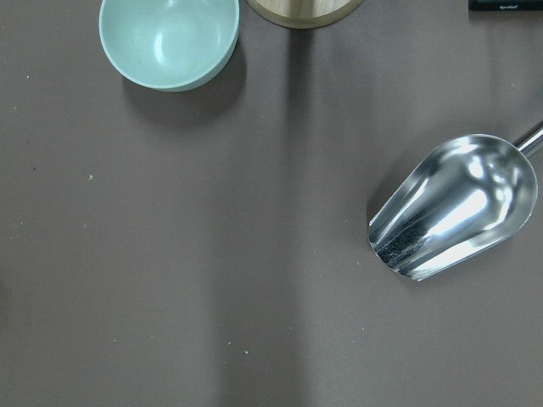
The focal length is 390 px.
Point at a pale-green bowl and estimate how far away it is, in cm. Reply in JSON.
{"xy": [170, 38], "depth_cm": 40.8}
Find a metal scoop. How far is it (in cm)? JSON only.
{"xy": [454, 209], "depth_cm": 35.1}
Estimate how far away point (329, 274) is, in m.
0.385
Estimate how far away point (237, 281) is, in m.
0.397
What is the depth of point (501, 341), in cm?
36.3
